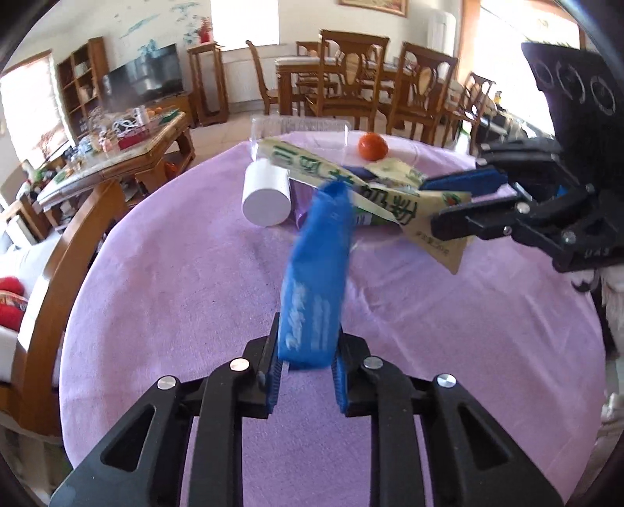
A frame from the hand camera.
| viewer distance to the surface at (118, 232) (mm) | 190 |
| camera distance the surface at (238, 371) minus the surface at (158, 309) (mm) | -73 |
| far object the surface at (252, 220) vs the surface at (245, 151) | surface at (245, 151) |
